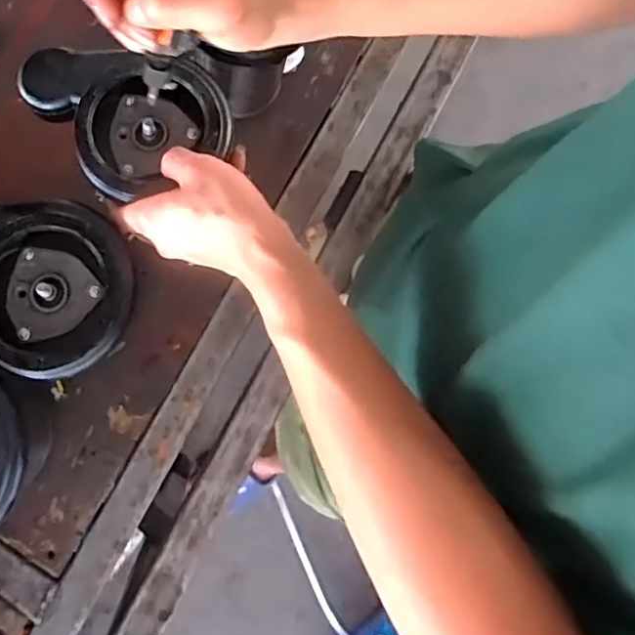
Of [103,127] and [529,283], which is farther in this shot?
[103,127]

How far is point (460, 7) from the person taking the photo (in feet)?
1.168

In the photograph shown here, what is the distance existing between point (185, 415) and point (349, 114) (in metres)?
0.348

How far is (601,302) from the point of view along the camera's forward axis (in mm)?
305

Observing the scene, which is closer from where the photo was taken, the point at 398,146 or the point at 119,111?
the point at 119,111

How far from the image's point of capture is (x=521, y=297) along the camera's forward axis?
0.345 m

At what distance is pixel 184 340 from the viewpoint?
24.02 inches

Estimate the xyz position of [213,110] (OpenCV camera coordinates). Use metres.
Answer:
(-0.077, -0.154, 0.433)

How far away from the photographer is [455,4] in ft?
1.160

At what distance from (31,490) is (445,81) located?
0.571 meters

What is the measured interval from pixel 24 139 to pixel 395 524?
1.633ft

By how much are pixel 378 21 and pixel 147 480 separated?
1.451ft

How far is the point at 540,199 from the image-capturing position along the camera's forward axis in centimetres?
34.6

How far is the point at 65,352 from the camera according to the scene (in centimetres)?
40.6

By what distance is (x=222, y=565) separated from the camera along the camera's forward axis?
135.1 cm

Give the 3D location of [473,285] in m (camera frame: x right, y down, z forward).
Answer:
(0.082, -0.023, 0.376)

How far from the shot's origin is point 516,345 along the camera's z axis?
0.344 metres

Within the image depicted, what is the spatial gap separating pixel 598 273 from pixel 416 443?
117 mm

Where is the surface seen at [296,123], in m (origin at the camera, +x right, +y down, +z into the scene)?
(-0.023, -0.210, 0.644)

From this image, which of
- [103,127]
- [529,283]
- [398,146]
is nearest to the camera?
[529,283]

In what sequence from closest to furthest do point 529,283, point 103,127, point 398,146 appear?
point 529,283
point 103,127
point 398,146

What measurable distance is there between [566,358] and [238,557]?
116.6cm
